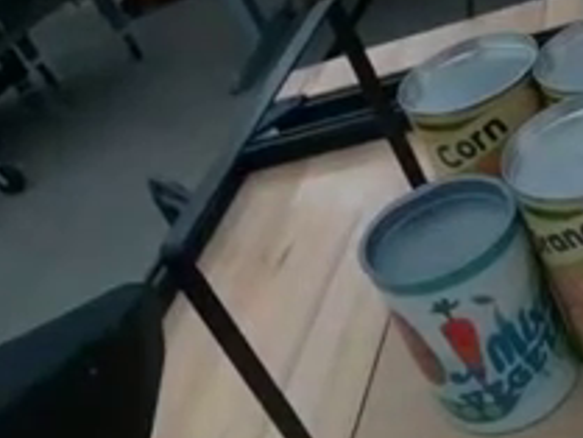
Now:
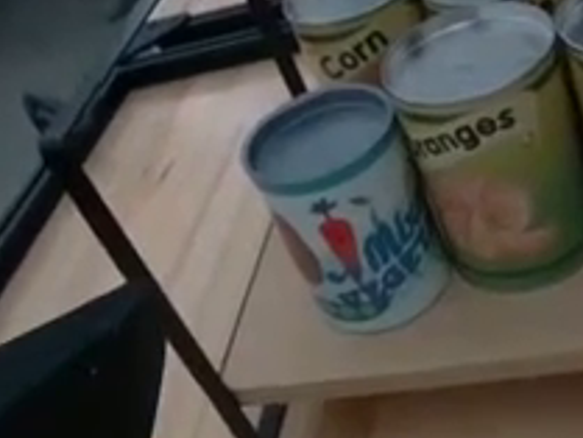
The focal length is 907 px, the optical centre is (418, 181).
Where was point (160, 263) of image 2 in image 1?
[276, 356]
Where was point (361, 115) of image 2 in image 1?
[481, 208]
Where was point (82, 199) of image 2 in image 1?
[197, 297]
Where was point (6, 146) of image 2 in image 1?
[134, 217]
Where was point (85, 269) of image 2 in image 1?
[207, 355]
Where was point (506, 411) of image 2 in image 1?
out of view
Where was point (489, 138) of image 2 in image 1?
out of view
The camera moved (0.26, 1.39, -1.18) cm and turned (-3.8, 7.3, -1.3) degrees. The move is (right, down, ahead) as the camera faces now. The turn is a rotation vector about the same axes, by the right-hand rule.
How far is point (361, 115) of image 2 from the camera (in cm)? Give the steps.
Match in image 1: (481, 208)
Lens distortion: small
With the camera's turn undone = (481, 208) rotated by (3.8, -7.3, 1.3) degrees = (365, 148)
Parallax in y = 148 - 115 = 33 px
Pixels from centre = 148 - 181 = -33 px
Depth = (focal length * move down - pixels from centre * move ahead) / parallax = (907 * 1.39 - (-33) * (-1.18)) / 33 = (1260.73 - 38.94) / 33 = 1221.79 / 33 = 37.0 cm
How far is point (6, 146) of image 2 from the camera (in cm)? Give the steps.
Match in image 1: (134, 217)
Lens distortion: small
With the camera's turn undone = (134, 217) rotated by (3.8, -7.3, 1.3) degrees = (1, 149)
Parallax in x = 1 - 6 = -5 px, too small to triangulate
Depth: about 277.8 cm
